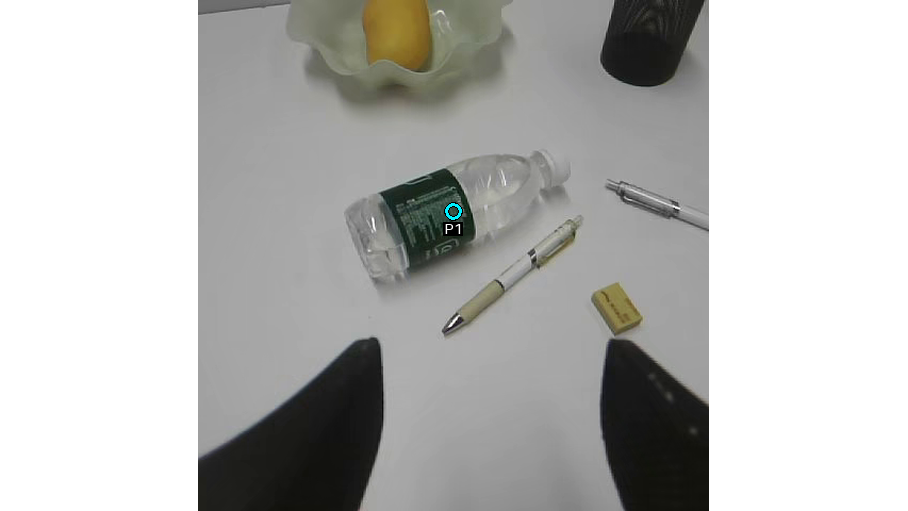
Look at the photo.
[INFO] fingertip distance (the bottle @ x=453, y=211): 25.5 centimeters.
